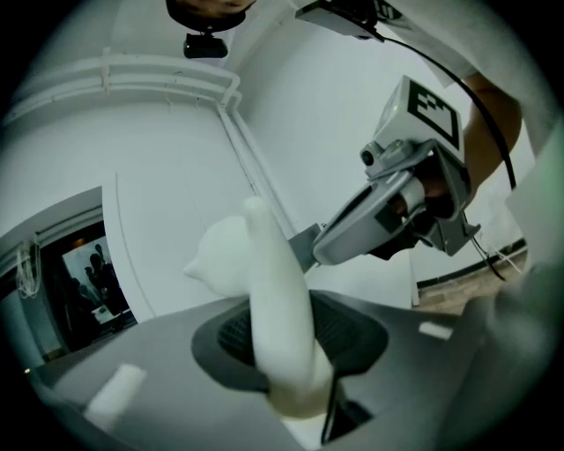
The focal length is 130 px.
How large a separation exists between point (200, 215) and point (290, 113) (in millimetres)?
1189

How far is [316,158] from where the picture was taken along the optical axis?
3.404 feet

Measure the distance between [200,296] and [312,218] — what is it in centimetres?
103.5

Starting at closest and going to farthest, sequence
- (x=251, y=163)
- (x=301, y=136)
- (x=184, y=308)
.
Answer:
(x=184, y=308) → (x=301, y=136) → (x=251, y=163)

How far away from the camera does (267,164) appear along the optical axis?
1.28m

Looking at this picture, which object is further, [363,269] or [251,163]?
[251,163]

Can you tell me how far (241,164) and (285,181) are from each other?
0.44 metres

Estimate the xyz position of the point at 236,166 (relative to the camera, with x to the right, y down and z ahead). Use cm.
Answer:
(-42.7, -53.4, 111.5)

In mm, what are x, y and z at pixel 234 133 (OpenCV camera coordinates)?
(-496, -938, 1151)

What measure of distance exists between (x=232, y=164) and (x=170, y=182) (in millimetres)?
556

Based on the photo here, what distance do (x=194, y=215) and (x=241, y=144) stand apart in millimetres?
845

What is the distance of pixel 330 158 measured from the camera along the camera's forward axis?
0.98 metres

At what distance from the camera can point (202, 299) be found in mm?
614

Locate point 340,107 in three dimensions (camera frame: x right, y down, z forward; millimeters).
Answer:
(461, -962, 815)

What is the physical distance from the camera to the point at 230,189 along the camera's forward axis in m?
0.99

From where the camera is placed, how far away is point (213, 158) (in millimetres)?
972

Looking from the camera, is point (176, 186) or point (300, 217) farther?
point (300, 217)

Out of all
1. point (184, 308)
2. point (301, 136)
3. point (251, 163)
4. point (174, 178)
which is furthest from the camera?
point (251, 163)

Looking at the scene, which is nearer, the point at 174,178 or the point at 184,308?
the point at 184,308

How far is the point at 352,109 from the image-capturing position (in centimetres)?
77.7

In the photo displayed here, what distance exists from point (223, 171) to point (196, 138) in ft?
1.33

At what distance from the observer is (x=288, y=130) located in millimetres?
1092

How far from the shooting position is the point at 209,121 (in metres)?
1.06
